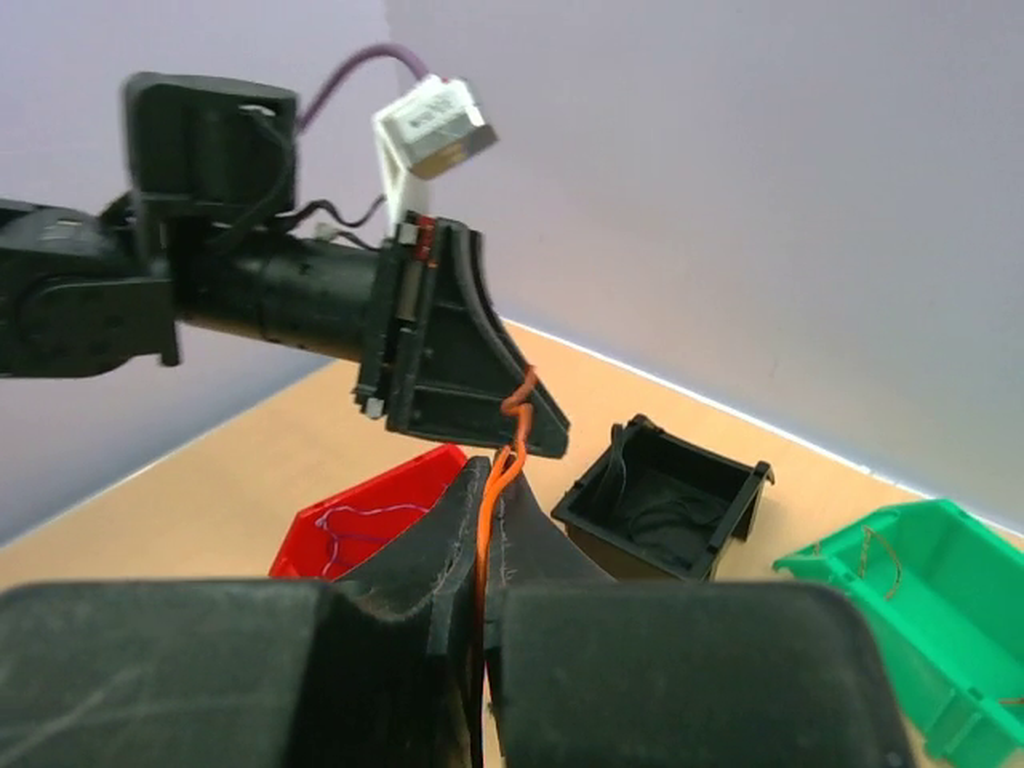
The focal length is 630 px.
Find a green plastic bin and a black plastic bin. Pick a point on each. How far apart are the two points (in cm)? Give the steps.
Green plastic bin: at (933, 580), depth: about 48.3 cm
Black plastic bin: at (656, 511), depth: about 56.9 cm
Gap in the image plane: about 19.9 cm
Depth gap = 56.9 - 48.3 = 8.6 cm
Total distance = sqrt(gap in the image plane^2 + depth gap^2) = sqrt(19.9^2 + 8.6^2) = 21.7 cm
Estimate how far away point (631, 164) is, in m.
0.611
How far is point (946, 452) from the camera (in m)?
0.543
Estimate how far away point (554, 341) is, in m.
0.806
